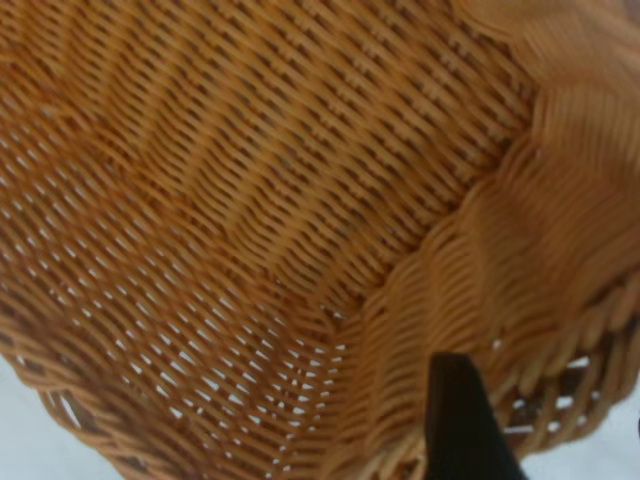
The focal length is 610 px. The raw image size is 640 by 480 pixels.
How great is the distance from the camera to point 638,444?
0.22 metres

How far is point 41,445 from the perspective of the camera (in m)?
0.36

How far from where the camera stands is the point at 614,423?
21.8 centimetres

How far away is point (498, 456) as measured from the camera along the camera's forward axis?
0.09m

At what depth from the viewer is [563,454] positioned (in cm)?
23.0

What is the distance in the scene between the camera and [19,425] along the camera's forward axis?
364 mm

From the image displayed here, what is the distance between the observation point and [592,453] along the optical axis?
22.6 centimetres
